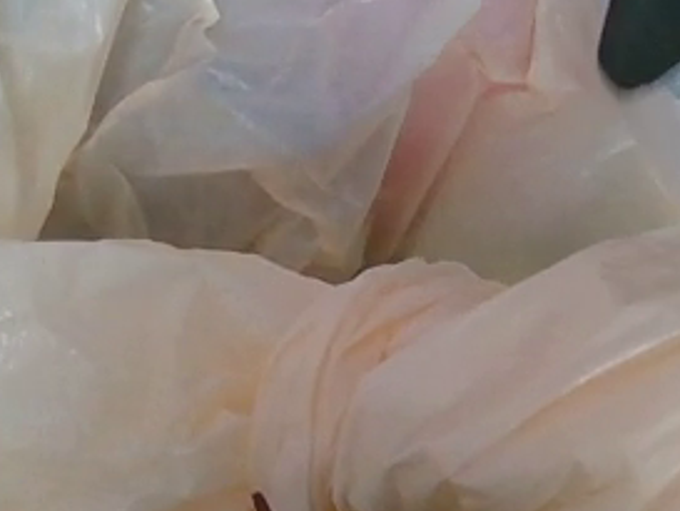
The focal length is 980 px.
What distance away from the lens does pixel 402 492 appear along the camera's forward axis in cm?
10.4

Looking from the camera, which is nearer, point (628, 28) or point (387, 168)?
point (628, 28)

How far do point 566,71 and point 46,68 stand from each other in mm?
99

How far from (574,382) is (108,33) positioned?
0.131 metres

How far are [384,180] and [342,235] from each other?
15 mm

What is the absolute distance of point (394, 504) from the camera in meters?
0.105

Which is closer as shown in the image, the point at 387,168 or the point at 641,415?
the point at 641,415

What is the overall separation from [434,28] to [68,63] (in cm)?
7.0

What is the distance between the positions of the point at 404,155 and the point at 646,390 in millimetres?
109

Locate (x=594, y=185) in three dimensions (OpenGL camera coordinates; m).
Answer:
(0.049, 0.014, -0.186)

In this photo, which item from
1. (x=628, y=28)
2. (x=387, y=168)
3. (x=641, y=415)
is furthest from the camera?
(x=387, y=168)

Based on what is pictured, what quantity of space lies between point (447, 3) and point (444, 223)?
45mm

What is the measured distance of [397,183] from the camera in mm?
203

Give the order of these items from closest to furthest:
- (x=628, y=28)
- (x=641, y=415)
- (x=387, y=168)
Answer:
1. (x=641, y=415)
2. (x=628, y=28)
3. (x=387, y=168)

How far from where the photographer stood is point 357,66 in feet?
0.662

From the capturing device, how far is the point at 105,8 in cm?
19.9

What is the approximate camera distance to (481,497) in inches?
3.85

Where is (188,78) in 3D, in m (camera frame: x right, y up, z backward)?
(-0.029, 0.034, -0.204)

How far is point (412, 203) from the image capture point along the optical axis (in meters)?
0.201

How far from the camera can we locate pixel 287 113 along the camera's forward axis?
0.202 metres

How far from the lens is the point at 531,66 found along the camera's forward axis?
0.654 feet

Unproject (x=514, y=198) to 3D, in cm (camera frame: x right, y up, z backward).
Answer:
(3.4, 1.1, -19.1)
